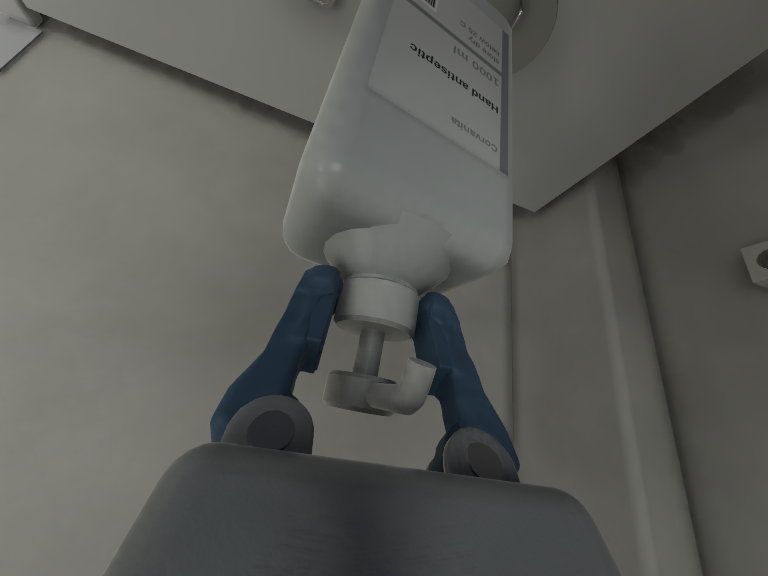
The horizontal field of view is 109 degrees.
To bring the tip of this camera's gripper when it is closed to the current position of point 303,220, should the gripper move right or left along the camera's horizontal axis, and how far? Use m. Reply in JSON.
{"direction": "left", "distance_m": 0.028}

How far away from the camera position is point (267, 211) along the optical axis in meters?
0.73

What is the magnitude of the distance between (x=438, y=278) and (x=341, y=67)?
9.0cm

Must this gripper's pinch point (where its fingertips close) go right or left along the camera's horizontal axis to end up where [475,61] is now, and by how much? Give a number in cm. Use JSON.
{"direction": "right", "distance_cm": 4.9}

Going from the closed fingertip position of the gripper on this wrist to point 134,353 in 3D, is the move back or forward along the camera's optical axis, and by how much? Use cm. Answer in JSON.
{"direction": "forward", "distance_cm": 41.8}

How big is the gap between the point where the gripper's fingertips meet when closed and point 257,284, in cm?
61.9

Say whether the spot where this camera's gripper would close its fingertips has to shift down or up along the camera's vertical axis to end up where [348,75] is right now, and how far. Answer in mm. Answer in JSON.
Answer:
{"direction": "up", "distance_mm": 84}

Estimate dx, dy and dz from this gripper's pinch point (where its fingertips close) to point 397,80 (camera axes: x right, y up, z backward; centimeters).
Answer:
(0.8, 8.6, 1.6)

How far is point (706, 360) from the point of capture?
55.5cm

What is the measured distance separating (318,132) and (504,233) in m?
0.08

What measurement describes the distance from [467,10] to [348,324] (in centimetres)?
17.9

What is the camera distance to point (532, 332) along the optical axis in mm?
825

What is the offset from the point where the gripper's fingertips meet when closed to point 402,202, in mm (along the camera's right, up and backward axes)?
(9, 35, 28)

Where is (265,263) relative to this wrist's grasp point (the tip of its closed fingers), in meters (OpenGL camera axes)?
(-0.291, 0.067, -0.562)

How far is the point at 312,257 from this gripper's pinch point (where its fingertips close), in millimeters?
38

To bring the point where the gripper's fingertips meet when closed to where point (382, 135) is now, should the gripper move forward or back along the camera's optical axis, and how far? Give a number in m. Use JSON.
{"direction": "back", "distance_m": 0.027}

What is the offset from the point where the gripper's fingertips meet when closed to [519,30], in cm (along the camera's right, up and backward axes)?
(21.6, 41.0, -31.2)

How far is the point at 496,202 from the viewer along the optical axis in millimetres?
115

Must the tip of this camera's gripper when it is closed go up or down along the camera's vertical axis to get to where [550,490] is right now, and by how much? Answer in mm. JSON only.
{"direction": "down", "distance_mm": 32}

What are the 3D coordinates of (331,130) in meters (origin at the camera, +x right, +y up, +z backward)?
(-0.017, 0.051, -0.090)
